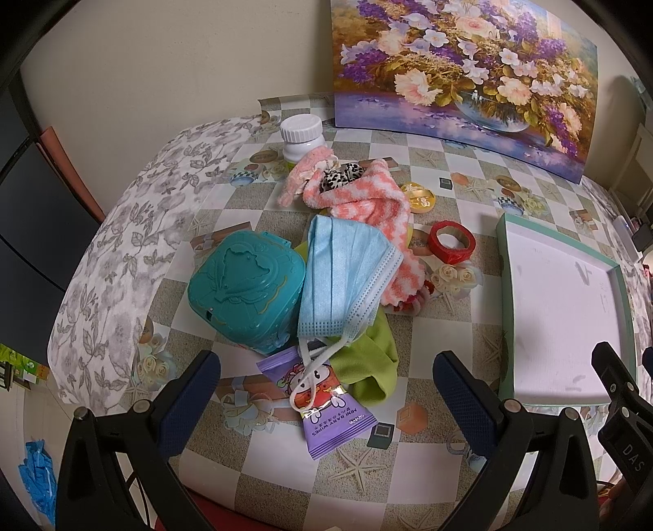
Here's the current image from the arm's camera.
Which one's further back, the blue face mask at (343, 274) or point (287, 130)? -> Point (287, 130)
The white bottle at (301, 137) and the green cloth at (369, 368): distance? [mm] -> ~252 millimetres
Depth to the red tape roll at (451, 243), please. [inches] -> ~10.8 inches
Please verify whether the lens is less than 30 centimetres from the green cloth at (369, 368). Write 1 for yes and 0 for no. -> 1
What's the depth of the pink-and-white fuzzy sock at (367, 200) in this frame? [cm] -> ~23.8 centimetres
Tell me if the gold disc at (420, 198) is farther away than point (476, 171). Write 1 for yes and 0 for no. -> 0
